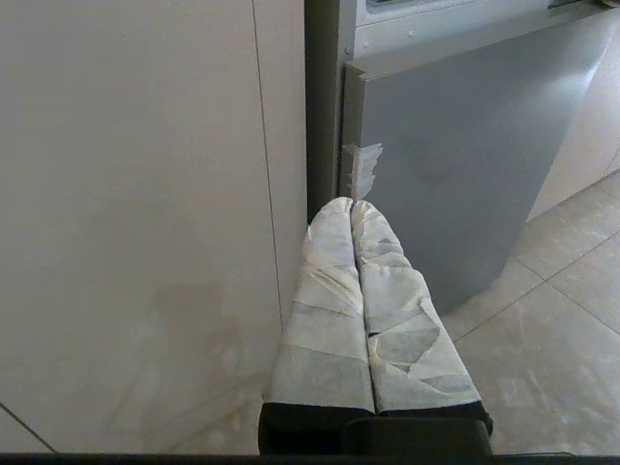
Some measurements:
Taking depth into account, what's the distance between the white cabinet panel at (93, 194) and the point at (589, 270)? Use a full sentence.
The estimated distance from the point at (589, 270) to the white cabinet panel at (93, 194) is 144.1 cm.
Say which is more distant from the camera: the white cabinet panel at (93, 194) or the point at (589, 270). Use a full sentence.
Seen from the camera, of the white cabinet panel at (93, 194) and the point at (589, 270) the further one is the point at (589, 270).
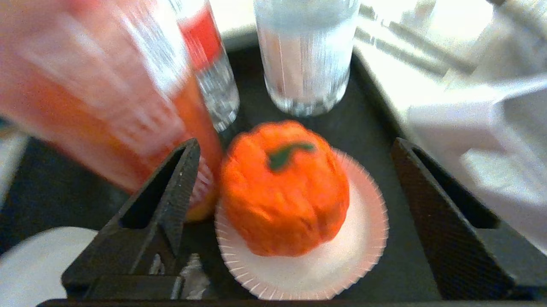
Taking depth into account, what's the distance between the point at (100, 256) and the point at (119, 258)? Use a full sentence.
The estimated distance from the point at (119, 258) to the point at (100, 256) is 0.5 cm.
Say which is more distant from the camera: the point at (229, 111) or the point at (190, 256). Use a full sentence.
Seen from the camera, of the point at (229, 111) and the point at (190, 256) the further one is the point at (229, 111).
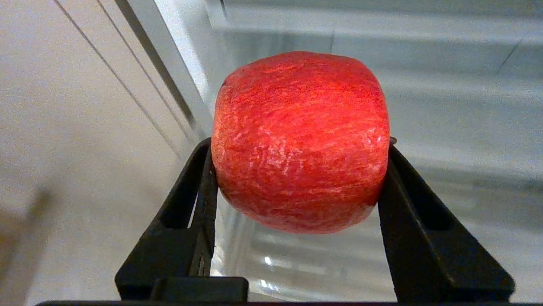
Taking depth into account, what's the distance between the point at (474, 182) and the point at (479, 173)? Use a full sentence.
The estimated distance from the point at (479, 173) to the point at (474, 182) is 1.5 cm.
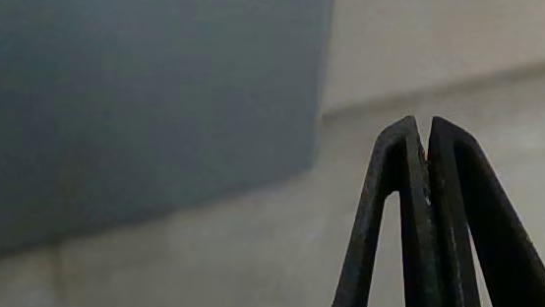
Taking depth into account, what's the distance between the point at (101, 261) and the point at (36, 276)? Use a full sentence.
The estimated distance from the point at (36, 276) to the point at (101, 261) is 10.6 cm.
